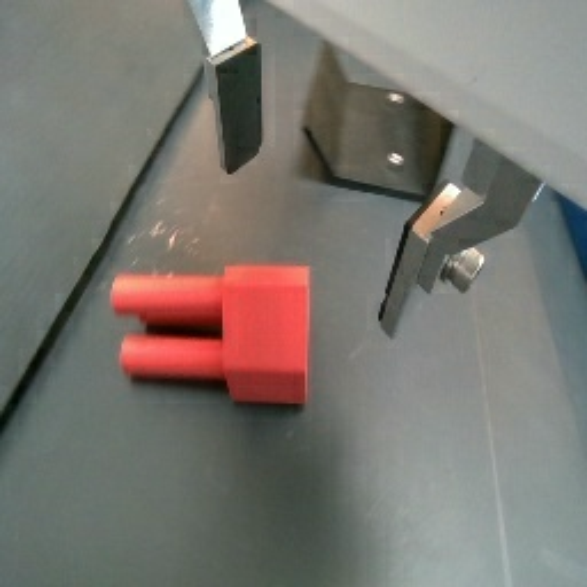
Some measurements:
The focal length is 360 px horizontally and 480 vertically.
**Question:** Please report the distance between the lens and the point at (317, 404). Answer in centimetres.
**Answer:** About 19.8 centimetres from the camera.

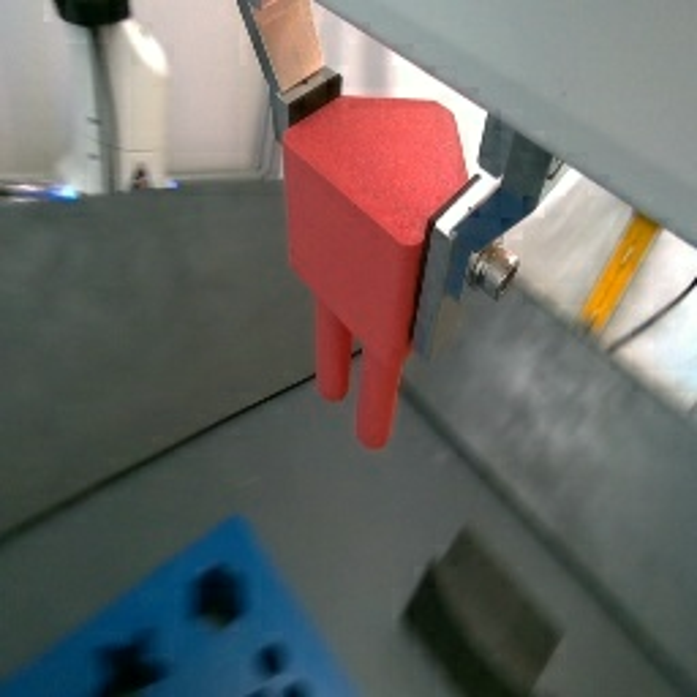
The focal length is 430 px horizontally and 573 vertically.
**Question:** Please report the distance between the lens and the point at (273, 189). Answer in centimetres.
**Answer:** About 56.4 centimetres from the camera.

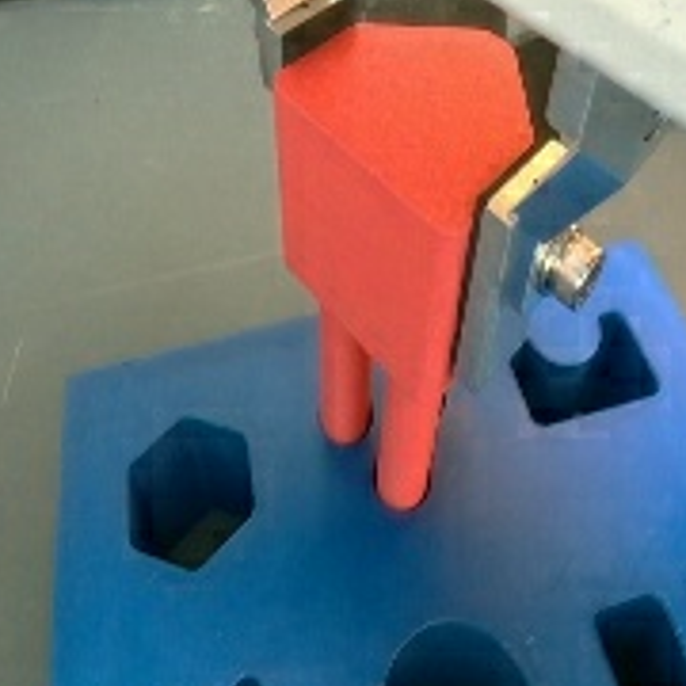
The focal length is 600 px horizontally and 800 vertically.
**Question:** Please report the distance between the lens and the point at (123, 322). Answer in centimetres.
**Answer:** About 29.5 centimetres from the camera.

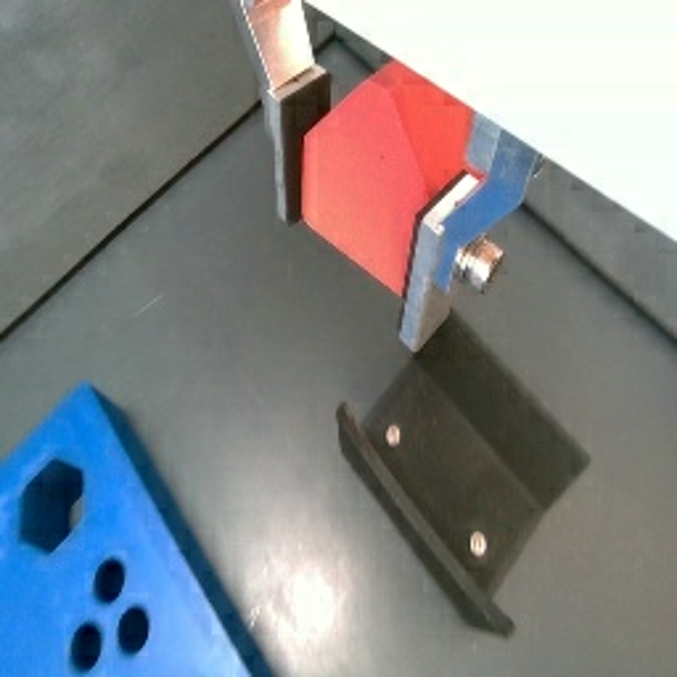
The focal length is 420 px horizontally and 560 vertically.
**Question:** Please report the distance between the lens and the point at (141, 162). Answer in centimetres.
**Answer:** About 37.2 centimetres from the camera.

